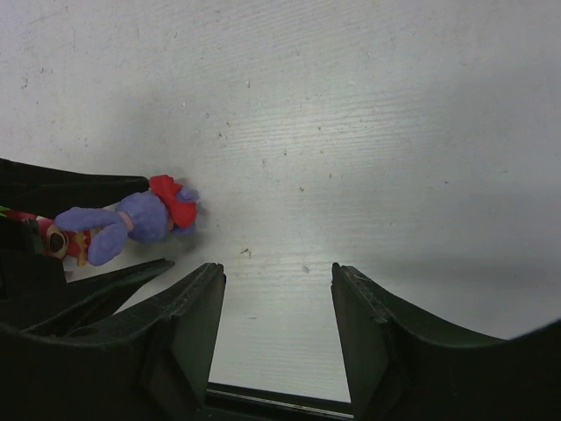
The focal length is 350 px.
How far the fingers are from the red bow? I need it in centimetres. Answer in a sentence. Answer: The gap between the jaw tips and the red bow is about 12.4 centimetres.
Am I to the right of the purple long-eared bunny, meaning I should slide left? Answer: Yep
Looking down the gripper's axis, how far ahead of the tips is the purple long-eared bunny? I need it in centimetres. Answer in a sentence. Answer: Along the tool axis, the purple long-eared bunny sits beyond the tool tip by 5.3 centimetres.
